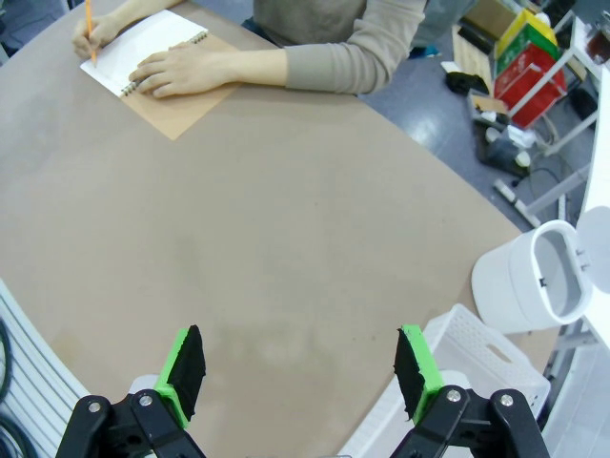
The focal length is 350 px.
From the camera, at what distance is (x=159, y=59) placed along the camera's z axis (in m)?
0.46

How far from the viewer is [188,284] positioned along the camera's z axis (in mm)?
411

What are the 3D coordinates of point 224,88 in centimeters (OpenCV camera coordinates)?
(-13.0, -24.1, 51.1)

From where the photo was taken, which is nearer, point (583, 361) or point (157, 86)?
point (157, 86)

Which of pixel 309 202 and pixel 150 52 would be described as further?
pixel 150 52

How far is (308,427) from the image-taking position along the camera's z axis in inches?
14.99

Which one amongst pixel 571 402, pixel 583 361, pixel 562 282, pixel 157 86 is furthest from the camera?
pixel 583 361

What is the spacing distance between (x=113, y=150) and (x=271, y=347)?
361 mm

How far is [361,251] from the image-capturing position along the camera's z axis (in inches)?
18.21

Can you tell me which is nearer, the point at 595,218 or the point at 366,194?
the point at 595,218

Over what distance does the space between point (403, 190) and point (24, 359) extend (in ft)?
2.38

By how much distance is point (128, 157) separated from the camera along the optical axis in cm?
44.9

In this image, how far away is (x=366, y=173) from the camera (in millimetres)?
503

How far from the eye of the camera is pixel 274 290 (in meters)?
0.43

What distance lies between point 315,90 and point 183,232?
1.024 feet

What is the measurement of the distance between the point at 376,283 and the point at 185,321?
25.1cm

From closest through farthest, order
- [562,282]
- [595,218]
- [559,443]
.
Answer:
[595,218] → [562,282] → [559,443]

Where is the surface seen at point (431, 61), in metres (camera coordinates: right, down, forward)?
(0.810, -1.137, 1.929)

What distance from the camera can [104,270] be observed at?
0.40m

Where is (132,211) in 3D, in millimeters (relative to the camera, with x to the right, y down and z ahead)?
(-233, -36, 427)

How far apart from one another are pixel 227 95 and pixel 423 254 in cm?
38.5

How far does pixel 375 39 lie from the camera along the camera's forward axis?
1.620 feet

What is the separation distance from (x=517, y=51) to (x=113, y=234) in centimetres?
237.1
